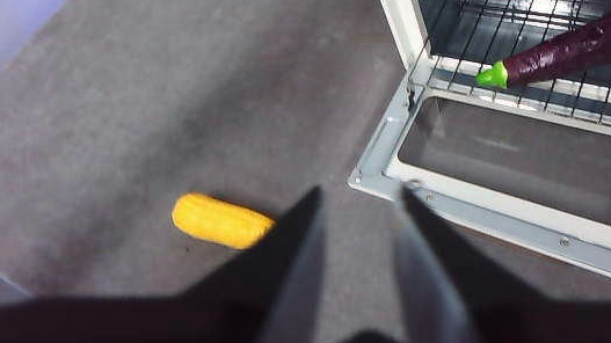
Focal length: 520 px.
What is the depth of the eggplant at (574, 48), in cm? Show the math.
Actual span ≈ 3.9 cm
Opposite edges: (567, 31), (585, 71)
Span in the image = √((585 − 567)² + (71 − 31)²) = 44 px
Distance from the camera = focal length × actual span ÷ span in the image = 520 × 3.9 ÷ 44 = 46.1 cm
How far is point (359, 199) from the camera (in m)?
0.554
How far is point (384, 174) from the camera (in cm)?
51.7
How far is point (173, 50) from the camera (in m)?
0.770
